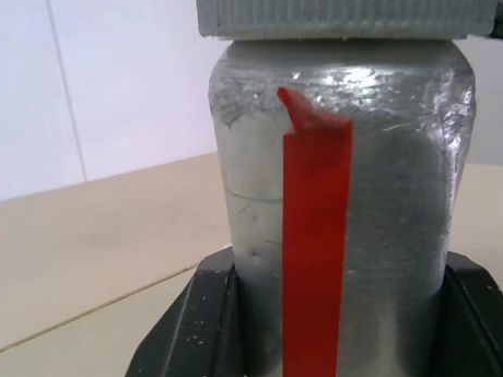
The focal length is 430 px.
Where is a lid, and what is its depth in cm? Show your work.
Location: (347, 2)
Edges: (197, 6), (495, 6)
Span in pixels = 495 - 197 = 298 px
True span ≈ 4.3 cm
Distance = focal length · true span / span in pixels = 430 · 4.3 / 298 = 6.2 cm
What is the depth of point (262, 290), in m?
0.075
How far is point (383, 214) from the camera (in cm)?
6.4
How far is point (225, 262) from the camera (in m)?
0.082
